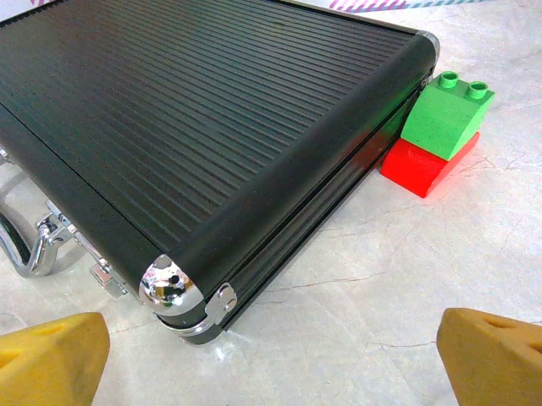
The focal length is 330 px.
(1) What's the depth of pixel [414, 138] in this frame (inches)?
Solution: Close to 7.5in.
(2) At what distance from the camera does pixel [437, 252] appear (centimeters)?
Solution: Roughly 17.6cm.
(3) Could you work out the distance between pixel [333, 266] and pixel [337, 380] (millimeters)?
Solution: Close to 55mm.
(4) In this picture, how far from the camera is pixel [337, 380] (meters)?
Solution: That's 0.142m.
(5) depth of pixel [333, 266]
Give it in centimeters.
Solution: 17.6cm or so.
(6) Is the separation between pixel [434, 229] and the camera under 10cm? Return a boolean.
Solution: False
